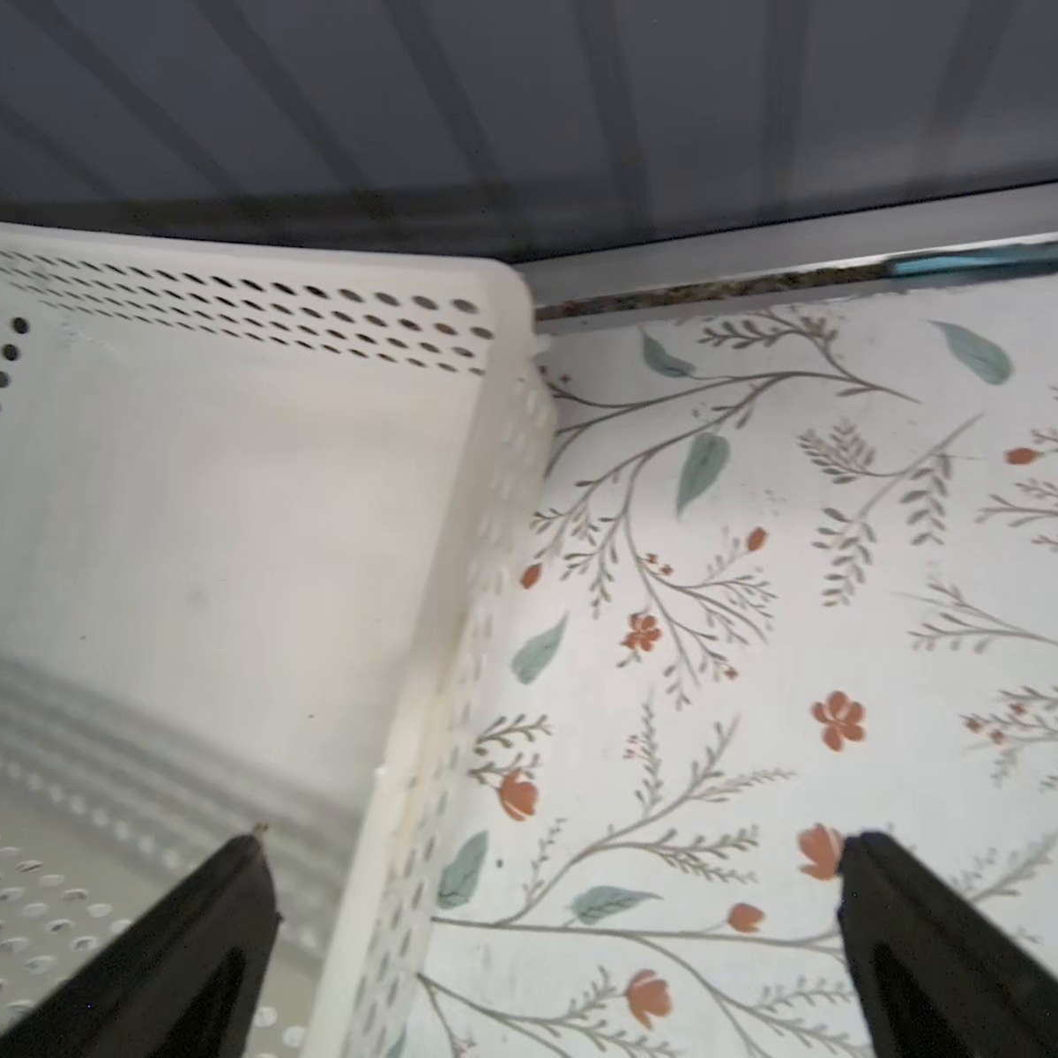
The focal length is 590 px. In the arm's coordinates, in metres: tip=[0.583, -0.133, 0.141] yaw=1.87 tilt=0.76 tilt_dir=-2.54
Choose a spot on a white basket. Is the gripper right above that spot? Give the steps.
White basket: at (503, 366)
Going straight down, the gripper lands at: (644, 764)
Offset right in the image ~ -0.025 m
Offset up in the image ~ 0.107 m
Image right, in the arm's axes = (cos(yaw), sin(yaw)) = (cos(1.87), sin(1.87)) = (-0.295, 0.956)
Image up, in the arm's axes = (-sin(yaw), cos(yaw)) = (-0.956, -0.295)
Move = offset right * image right + offset up * image up = -0.025 * (-0.295, 0.956) + 0.107 * (-0.956, -0.295) = (-0.095, -0.055) m
New position = tip + move = (0.583, -0.133) + (-0.095, -0.055) = (0.488, -0.188) m
Length of the move = sqrt((-0.095)**2 + (-0.055)**2) = 0.110 m
Lined up (within 0.02 m)? 0.110 >= 0.02, so no
